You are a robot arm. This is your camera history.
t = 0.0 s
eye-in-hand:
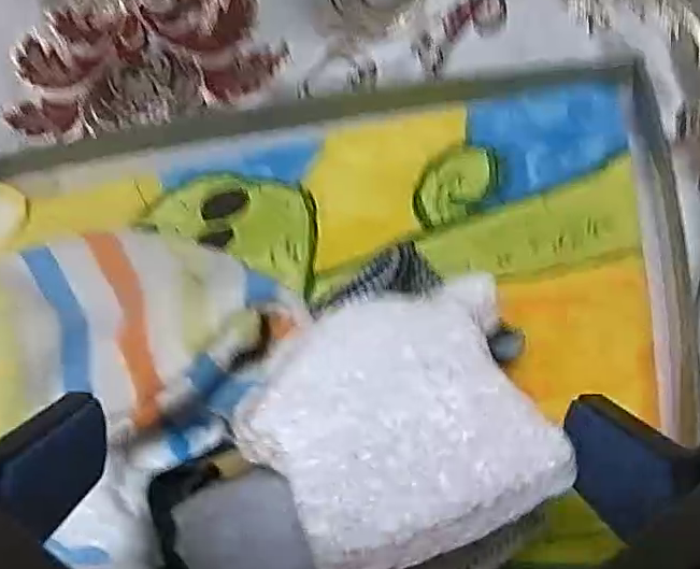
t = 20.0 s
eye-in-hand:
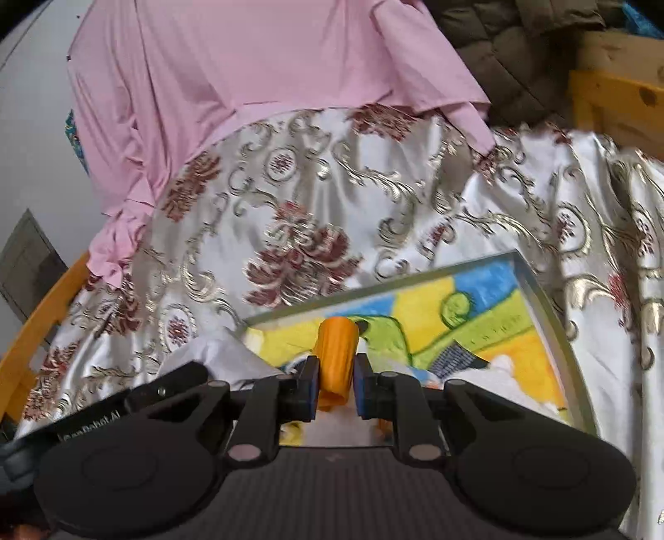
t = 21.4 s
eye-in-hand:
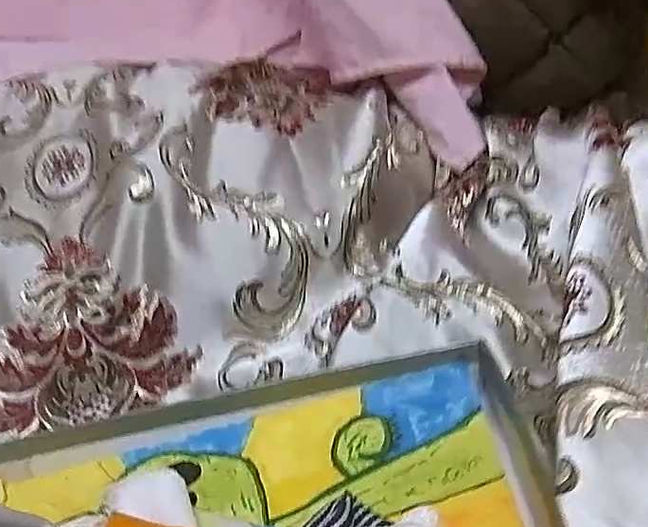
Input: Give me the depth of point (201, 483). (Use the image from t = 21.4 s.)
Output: Its depth is about 38 centimetres.
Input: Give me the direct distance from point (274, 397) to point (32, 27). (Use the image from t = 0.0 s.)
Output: Best guess: 34 centimetres.
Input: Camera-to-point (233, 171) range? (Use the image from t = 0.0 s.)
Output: 37 centimetres or so.
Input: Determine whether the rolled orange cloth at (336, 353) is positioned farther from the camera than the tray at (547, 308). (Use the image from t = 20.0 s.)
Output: No
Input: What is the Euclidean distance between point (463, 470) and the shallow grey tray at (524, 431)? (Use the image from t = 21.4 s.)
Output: It comes to 4 centimetres.
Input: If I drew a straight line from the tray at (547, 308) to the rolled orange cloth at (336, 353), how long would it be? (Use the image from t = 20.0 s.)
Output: It comes to 20 centimetres.
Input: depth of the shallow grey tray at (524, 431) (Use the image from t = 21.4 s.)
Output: Roughly 32 centimetres from the viewpoint.
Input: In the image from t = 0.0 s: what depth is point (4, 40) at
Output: Approximately 43 centimetres.
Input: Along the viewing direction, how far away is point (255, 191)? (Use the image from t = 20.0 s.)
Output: It's about 44 centimetres away.
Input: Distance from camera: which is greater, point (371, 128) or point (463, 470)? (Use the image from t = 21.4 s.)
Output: The farther one is point (371, 128).
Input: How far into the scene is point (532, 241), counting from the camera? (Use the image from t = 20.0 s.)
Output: It's roughly 31 centimetres from the lens.
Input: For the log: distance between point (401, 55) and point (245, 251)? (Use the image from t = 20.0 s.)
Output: That's roughly 42 centimetres.
